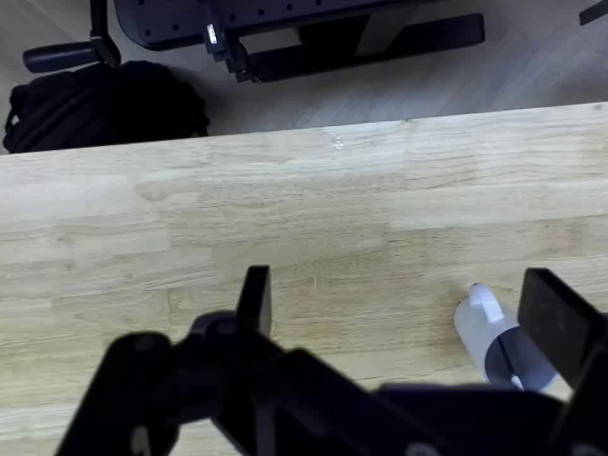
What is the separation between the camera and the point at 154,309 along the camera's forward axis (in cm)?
61.8

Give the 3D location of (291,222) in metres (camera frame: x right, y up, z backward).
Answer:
(-0.016, 0.007, -0.593)

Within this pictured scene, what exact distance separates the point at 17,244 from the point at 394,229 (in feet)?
1.594

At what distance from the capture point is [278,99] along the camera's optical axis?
134.2 centimetres

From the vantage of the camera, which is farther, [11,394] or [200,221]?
[11,394]

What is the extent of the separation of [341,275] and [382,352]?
12.1 cm

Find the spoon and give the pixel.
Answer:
(515, 381)

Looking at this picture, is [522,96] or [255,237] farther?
[522,96]

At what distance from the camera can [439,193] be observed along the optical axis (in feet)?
1.912

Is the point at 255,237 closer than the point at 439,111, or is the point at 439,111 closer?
the point at 255,237

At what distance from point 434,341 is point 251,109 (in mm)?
940

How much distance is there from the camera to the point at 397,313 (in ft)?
2.006

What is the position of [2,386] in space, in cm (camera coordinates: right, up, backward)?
(-41.4, -21.7, -64.3)

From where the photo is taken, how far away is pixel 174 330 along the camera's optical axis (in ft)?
2.042

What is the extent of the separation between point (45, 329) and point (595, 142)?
0.747 m

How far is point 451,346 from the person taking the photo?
618mm

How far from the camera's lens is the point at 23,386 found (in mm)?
643

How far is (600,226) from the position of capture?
58.6 cm
